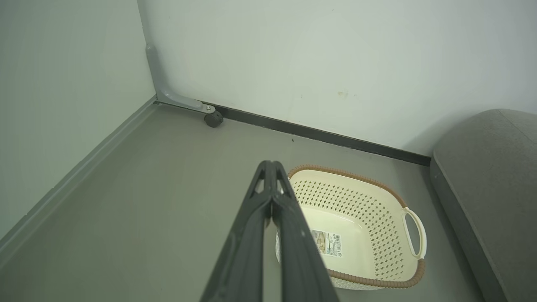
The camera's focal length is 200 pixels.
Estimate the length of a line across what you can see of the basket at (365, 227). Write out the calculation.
Actual size: about 25.2 cm
Endpoints: (342, 171), (391, 287)
Size in the image = sqrt((391 - 342)^2 + (287 - 171)^2) = 126 px
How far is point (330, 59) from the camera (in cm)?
59.5
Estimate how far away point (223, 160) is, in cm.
65.8
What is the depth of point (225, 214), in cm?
53.5
